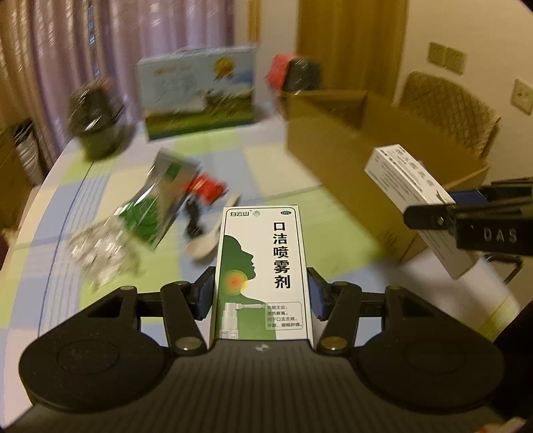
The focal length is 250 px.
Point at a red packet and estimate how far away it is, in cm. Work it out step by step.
Pixel: (207, 188)
Edge pixels: (199, 197), (216, 179)
Size in the image = √((216 - 199)² + (197 - 179)²) = 25 px
Actual size ≈ 4.0 cm
Depth = focal length × actual size / size in the image = 250 × 4.0 / 25 = 40.0 cm
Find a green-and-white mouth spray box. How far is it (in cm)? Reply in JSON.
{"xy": [262, 266], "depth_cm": 14.3}
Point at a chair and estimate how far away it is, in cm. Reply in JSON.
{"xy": [450, 113], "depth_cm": 62.3}
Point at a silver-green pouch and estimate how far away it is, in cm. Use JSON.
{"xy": [157, 200], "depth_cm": 34.4}
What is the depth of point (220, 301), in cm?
12.9
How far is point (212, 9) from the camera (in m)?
1.034
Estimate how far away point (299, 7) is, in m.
0.570
